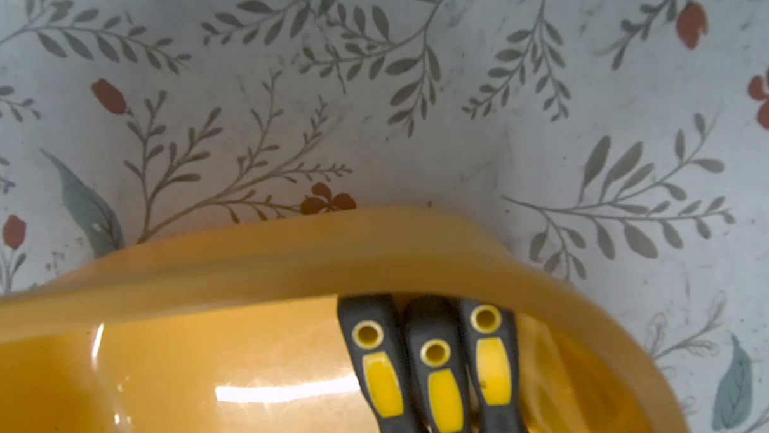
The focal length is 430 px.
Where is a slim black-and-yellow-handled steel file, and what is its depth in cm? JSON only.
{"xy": [488, 323], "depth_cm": 11.7}
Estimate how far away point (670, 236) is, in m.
0.130
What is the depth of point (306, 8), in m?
0.111
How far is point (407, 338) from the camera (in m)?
0.120
